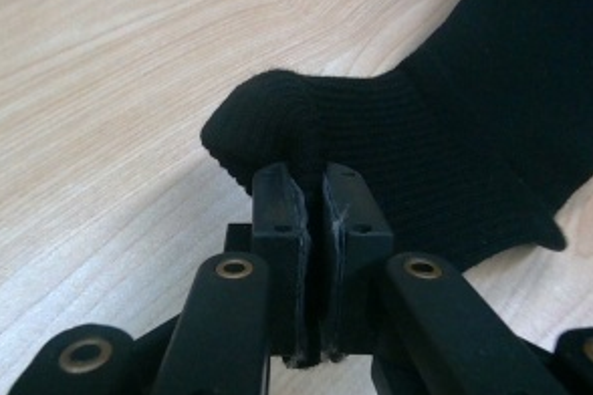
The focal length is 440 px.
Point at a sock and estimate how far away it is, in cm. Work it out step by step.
Pixel: (475, 134)
Edge pixels: (438, 31), (551, 247)
Apparent span = sqrt((551 - 438)**2 + (247 - 31)**2) = 244 px
Physical span ~ 10.9 cm
Depth = focal length * physical span / apparent span = 440 * 10.9 / 244 = 19.7 cm
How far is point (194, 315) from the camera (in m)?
0.062
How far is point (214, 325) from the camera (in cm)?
6.0
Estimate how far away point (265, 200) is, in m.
0.087
